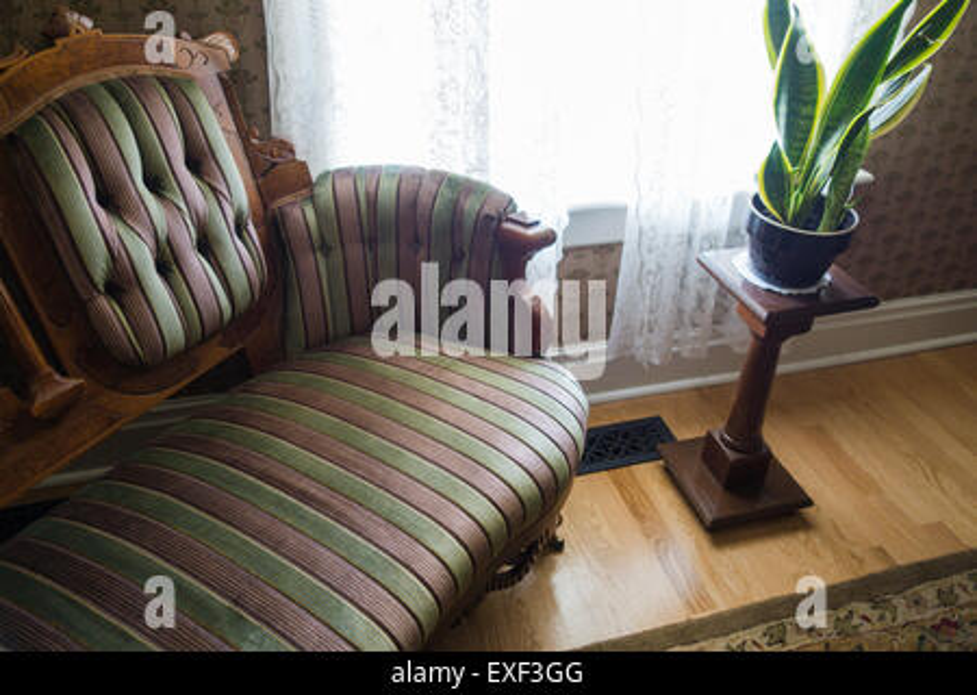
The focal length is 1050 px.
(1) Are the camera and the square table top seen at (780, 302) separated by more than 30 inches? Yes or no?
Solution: yes
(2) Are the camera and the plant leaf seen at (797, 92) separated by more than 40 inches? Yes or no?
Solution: yes
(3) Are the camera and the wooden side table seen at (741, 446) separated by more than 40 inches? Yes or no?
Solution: yes
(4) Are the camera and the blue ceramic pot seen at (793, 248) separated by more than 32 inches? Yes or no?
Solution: yes
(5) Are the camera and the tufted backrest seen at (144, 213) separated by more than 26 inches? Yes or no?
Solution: yes
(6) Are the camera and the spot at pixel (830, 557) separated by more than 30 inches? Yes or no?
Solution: yes
